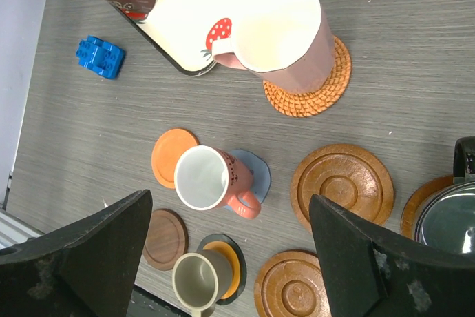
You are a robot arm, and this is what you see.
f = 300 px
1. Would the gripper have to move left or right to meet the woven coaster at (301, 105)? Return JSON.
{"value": "right"}
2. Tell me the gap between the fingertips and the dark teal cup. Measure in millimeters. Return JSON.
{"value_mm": 249}
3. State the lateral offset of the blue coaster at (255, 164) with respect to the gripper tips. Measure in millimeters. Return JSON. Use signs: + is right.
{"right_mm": 30}
